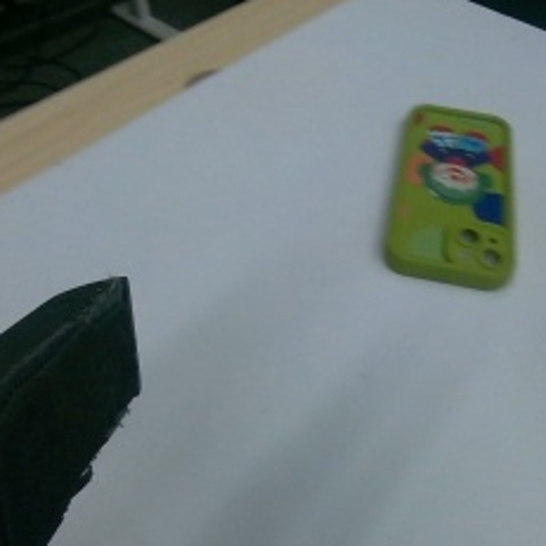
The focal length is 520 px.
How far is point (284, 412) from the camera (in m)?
0.239
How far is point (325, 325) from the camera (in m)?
0.269
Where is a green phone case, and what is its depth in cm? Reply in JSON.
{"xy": [450, 239], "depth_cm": 29.6}
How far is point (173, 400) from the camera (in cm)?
23.9
